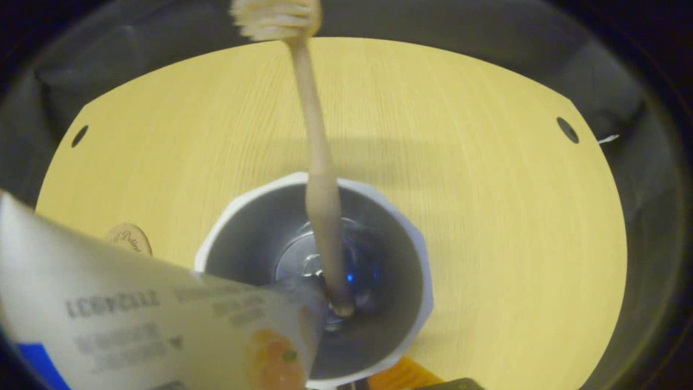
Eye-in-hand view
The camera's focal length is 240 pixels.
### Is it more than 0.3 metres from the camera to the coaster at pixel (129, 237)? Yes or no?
No

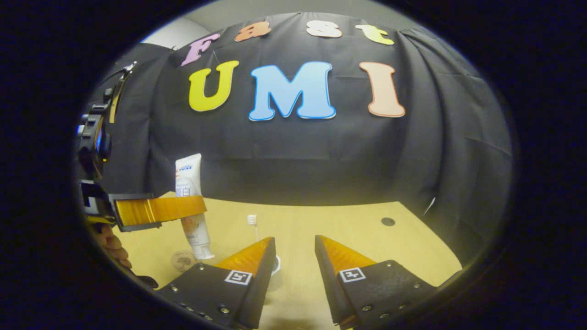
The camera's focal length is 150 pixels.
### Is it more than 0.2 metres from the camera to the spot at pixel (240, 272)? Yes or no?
No

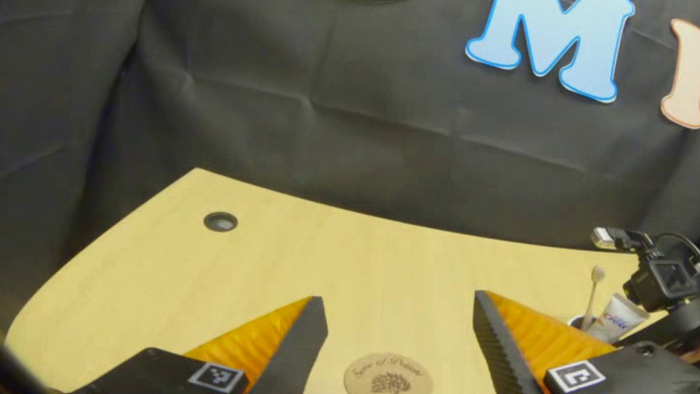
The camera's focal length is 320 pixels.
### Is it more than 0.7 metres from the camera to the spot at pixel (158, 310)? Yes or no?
No

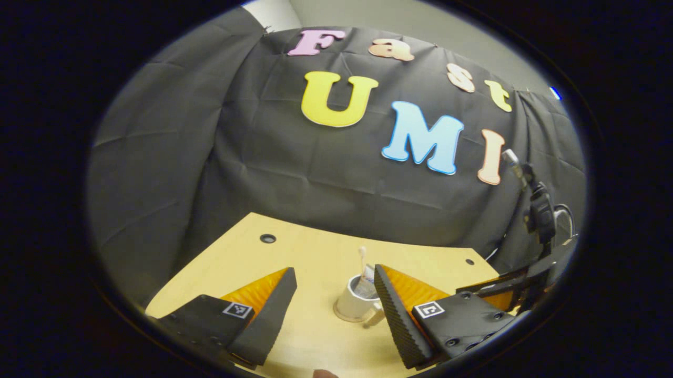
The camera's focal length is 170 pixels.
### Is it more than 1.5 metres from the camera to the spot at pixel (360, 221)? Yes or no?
No

